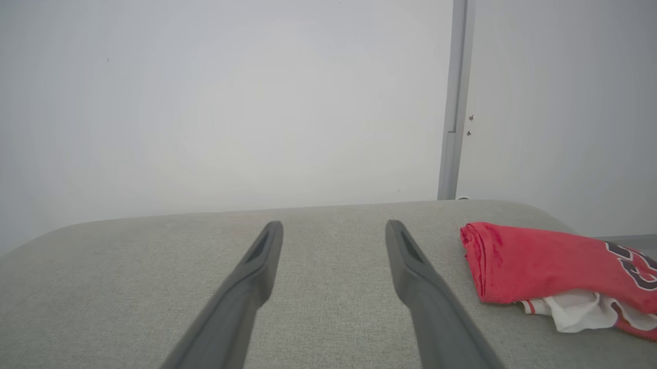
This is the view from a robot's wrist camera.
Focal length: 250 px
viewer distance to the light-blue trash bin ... light-blue trash bin not found
farther from lens, the garment or the point at (93,274) ... the point at (93,274)
